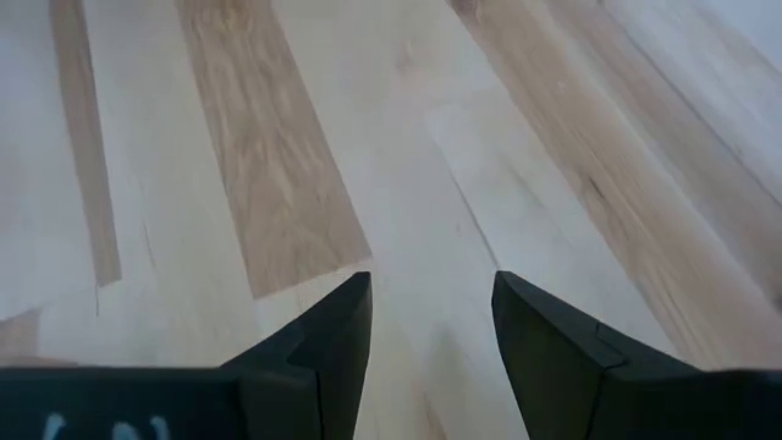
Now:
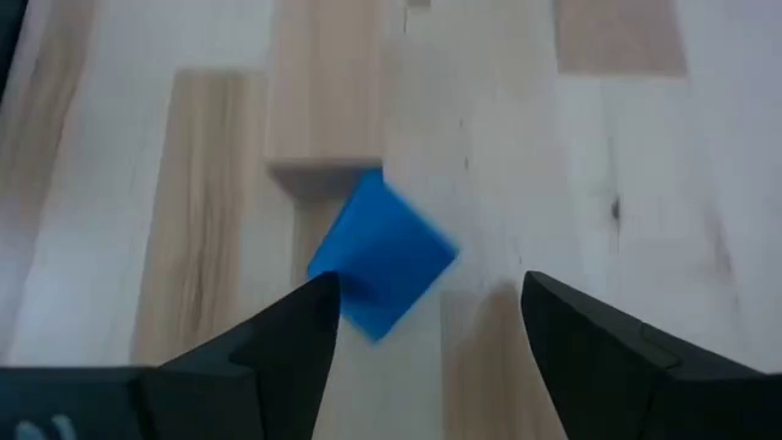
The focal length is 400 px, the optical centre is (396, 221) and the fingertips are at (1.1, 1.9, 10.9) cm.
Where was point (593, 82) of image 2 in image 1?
[288, 293]
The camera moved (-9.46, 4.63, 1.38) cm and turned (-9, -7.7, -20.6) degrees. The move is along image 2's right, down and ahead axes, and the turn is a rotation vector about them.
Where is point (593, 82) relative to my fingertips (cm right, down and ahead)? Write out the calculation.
In image 1: (288, 293)
Lens distortion: small
With the camera's turn undone = (288, 293) rotated by (9, 7.7, 20.6) degrees = (337, 198)
Disparity in x = 337 - 593 = -256 px
Pixels from centre = 337 - 396 = -59 px
Depth = (focal length * move right - pixels from centre * move ahead) / disparity = (400 * (-9.46) - (-59) * 1.38) / (-256) = (-3784 - (-81.42)) / (-256) = -3702.58 / (-256) = 14.5 cm
Right of the camera = (x - centre x) * depth / focal length = (593 - 396) * 14.5 / 400 = 7.1 cm
Down from the camera = (y - centre y) * depth / focal length = (82 - 221) * 14.5 / 400 = -5.0 cm
From the fingertips = (right, down, depth) - fingertips = (7.1, -5.0, 14.5) - (1.1, 1.9, 10.9) = (6.0, -6.9, 3.6) cm
Between the fingers? no
